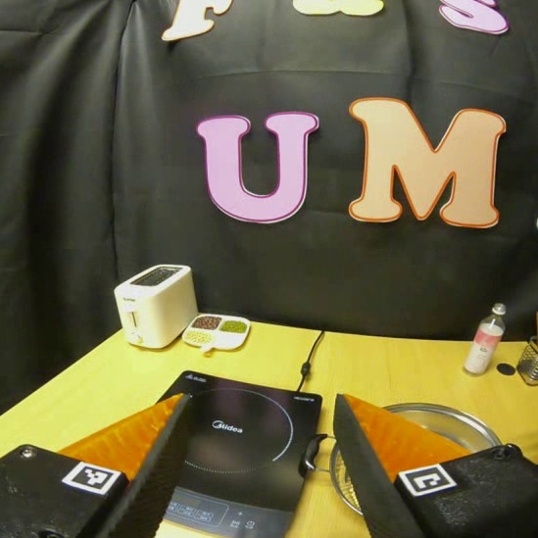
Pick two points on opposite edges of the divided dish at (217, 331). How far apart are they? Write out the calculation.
Physical size ≈ 15.5 cm
Edges: (184, 332), (248, 332)
Apparent size = 248 - 184 = 64 px
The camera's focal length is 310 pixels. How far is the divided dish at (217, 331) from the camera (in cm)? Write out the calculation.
Distance = focal length · physical size / apparent size = 310 · 15.5 / 64 = 75.1 cm
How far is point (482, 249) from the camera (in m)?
0.592
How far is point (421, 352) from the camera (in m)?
0.647
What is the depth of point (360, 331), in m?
0.752
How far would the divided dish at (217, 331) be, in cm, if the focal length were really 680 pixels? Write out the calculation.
Distance = focal length · physical size / apparent size = 680 · 15.5 / 64 = 164.7 cm
